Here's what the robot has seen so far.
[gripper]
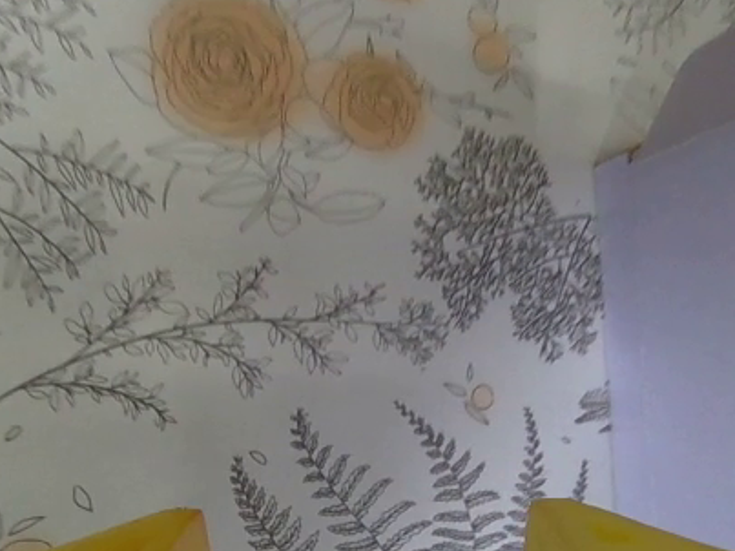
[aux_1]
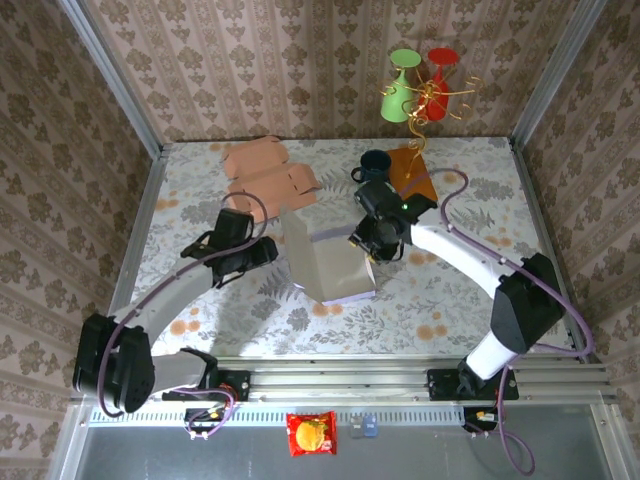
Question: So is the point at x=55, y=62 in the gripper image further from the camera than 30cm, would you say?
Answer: No.

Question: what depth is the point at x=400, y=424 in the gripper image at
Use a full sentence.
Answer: The point at x=400, y=424 in the gripper image has a depth from the camera of 20cm.

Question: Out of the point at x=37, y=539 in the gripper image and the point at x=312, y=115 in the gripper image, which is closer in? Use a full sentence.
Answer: Measured from the camera, the closer of the point at x=37, y=539 in the gripper image and the point at x=312, y=115 in the gripper image is the point at x=37, y=539 in the gripper image.

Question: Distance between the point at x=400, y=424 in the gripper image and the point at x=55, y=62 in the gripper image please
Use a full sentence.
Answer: The point at x=400, y=424 in the gripper image and the point at x=55, y=62 in the gripper image are 13cm apart.

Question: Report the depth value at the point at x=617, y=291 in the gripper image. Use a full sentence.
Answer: The camera's distance to the point at x=617, y=291 in the gripper image comes out to 22cm.

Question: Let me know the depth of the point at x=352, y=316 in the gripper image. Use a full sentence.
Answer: Measured from the camera, the point at x=352, y=316 in the gripper image is 19cm away.

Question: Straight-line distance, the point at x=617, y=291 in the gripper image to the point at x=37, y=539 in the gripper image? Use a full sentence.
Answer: Taking depth into account, the point at x=617, y=291 in the gripper image and the point at x=37, y=539 in the gripper image are 17cm apart.

